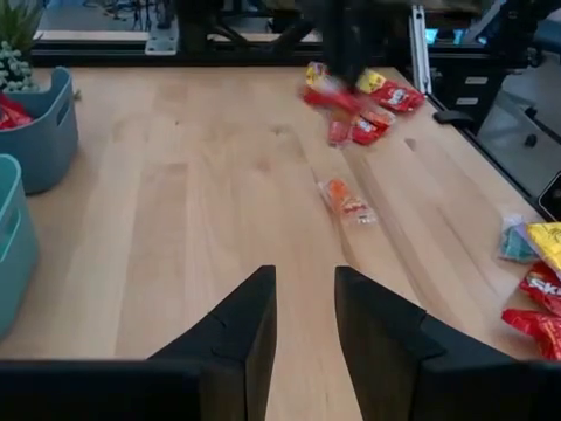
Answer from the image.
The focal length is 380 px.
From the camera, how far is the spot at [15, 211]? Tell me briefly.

The scene depth at the spot at [15, 211] is 0.263 m.

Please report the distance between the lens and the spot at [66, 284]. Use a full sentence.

Seen from the camera, the spot at [66, 284] lies at a depth of 0.297 m.

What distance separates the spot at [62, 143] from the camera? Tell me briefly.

The spot at [62, 143] is at a depth of 0.379 m.

